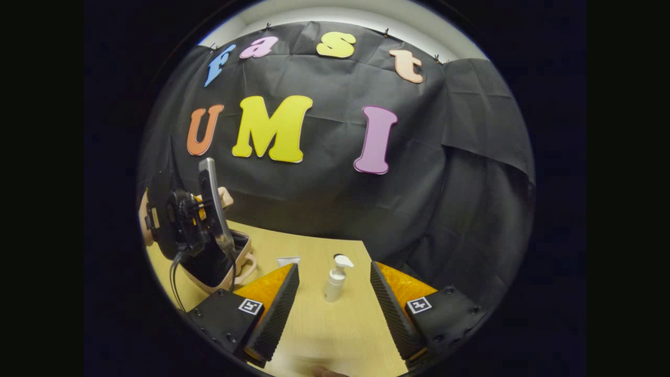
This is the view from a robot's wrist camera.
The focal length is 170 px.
Depth reading at the spot at pixel 348,115?
659 millimetres.
what depth is the spot at pixel 457,102 at
614 millimetres.
Tell me how far into the scene the spot at pixel 365,165 sits, measured from the camera.
735 millimetres.
What's the as-the-crow-flies distance from the spot at pixel 269,197 to the spot at pixel 279,104?
492 millimetres.
How far do you reckon the spot at pixel 367,91 is from the spot at pixel 266,226?
884 millimetres.
Find which of the spot at pixel 279,104 and the spot at pixel 266,226 lies farther from the camera.
The spot at pixel 266,226.
How far from the camera would you say the spot at pixel 269,197 is?
757 millimetres.
